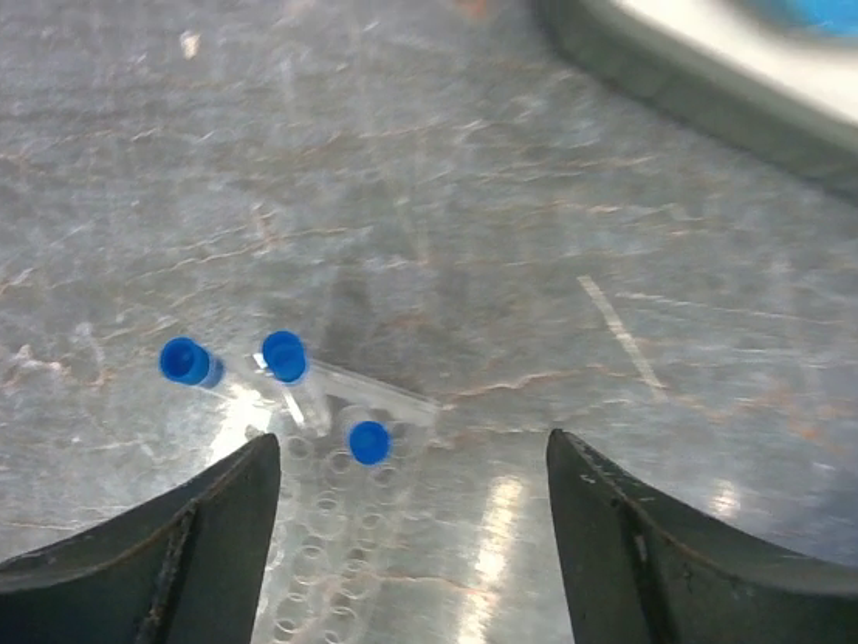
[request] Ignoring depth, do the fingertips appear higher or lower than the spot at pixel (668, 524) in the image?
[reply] higher
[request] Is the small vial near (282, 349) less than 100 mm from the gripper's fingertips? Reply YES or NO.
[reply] YES
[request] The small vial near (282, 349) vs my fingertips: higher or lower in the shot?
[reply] higher
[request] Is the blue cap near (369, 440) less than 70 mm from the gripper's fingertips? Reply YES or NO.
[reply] YES
